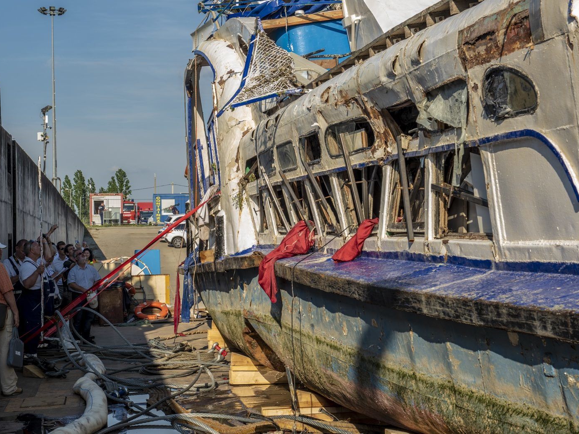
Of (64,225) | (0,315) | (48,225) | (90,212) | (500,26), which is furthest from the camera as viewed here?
(90,212)

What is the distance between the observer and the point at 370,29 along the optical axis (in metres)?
7.69

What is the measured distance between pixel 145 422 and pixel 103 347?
167 inches

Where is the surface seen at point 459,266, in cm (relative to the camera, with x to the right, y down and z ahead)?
(103, 30, 454)

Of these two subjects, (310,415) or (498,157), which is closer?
(498,157)

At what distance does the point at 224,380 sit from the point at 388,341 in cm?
426

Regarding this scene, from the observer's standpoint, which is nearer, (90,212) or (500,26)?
(500,26)

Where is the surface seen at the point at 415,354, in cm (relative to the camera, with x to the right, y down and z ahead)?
(76, 84, 452)

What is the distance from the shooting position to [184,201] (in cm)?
5648

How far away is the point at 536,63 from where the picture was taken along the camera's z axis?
12.5 feet

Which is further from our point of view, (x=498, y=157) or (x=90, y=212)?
(x=90, y=212)

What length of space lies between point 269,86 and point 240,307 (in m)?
2.46

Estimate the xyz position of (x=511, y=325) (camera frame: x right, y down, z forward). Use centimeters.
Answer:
(104, 51, 351)

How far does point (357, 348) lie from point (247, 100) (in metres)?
3.00

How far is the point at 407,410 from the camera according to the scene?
4.71 meters

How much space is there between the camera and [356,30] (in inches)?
318

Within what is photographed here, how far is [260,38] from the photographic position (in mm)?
7608

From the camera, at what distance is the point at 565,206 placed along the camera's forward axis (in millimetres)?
3769

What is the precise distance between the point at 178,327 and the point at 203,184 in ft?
11.2

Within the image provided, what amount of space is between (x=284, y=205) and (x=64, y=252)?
751cm

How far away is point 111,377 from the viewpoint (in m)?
8.32

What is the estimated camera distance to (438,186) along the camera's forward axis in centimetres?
480

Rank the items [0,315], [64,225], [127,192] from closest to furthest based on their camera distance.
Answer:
1. [0,315]
2. [64,225]
3. [127,192]
